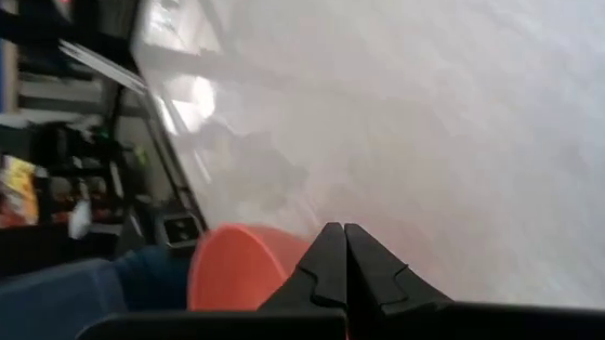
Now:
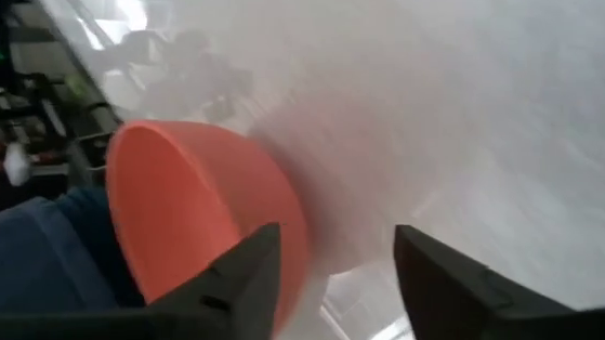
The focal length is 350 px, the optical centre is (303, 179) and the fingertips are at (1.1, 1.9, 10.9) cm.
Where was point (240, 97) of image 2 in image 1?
[293, 191]
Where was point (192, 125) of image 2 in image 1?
[273, 231]
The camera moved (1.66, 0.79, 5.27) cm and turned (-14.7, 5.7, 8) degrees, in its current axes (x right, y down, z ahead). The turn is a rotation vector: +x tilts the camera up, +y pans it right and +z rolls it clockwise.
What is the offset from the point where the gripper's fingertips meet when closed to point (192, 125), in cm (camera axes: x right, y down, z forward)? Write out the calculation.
Match in image 1: (273, 231)
Lens distortion: small
With the camera's turn undone = (273, 231) rotated by (14.7, -5.7, -8) degrees = (239, 147)
Shift in x = 239 − 192 = 47 px
Pixels from centre = 239 − 303 = -64 px
Depth = (focal length × move right − pixels from centre × move ahead) ÷ shift = (350 × 1.66 − (-64) × 5.27) ÷ 47 = (581 − (-337.28)) ÷ 47 = 918.28 ÷ 47 = 19.5 cm
Right of the camera = (x − centre x) × depth ÷ focal length = (192 − 303) × 19.5 ÷ 350 = -6.2 cm
Down from the camera = (y − centre y) × depth ÷ focal length = (125 − 179) × 19.5 ÷ 350 = -3.0 cm
Offset = (right, down, depth) − fingertips = (-6.2, -3.0, 19.5) − (1.1, 1.9, 10.9) = (-7.3, -4.9, 8.6) cm
Between the fingers? no
